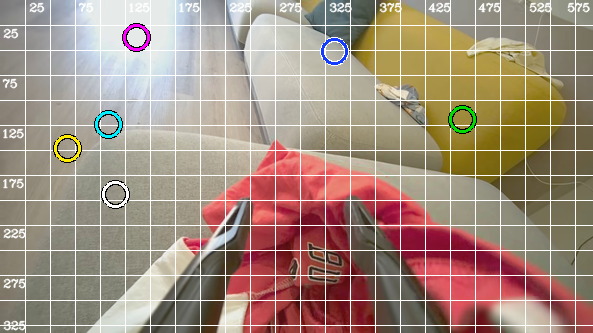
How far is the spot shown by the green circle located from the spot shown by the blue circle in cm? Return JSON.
{"estimate_cm": 62.7}
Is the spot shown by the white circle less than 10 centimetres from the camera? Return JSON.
{"estimate": false}
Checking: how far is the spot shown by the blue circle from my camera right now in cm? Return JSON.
{"estimate_cm": 109.0}
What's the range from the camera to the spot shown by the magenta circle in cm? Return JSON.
{"estimate_cm": 121.7}
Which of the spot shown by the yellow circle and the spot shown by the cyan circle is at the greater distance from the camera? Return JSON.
{"estimate": "spot shown by the cyan circle"}
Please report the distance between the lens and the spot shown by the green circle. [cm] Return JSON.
{"estimate_cm": 81.3}
